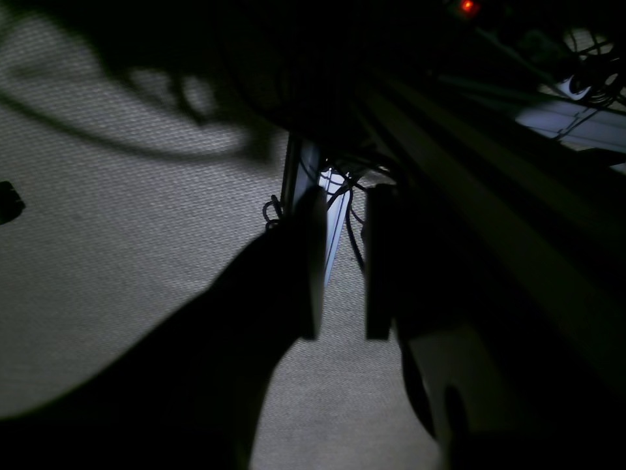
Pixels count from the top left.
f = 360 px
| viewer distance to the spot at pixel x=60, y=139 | 55.0 centimetres |
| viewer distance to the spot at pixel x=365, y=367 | 81.3 centimetres |
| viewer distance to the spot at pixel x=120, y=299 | 68.8 centimetres |
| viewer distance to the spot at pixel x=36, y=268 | 65.5 centimetres |
